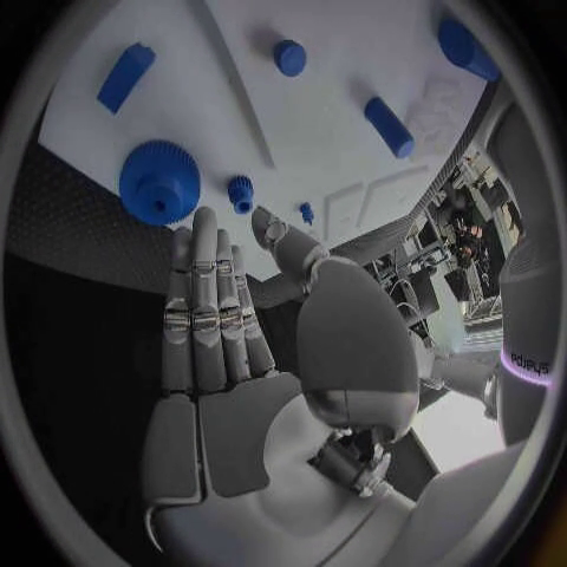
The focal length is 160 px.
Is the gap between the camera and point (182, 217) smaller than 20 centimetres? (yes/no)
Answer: yes
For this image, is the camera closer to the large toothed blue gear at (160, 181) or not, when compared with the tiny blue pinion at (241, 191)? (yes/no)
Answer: yes
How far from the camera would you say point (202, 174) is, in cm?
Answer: 10.5 centimetres
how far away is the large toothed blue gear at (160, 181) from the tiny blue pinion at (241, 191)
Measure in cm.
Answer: 6.0 centimetres
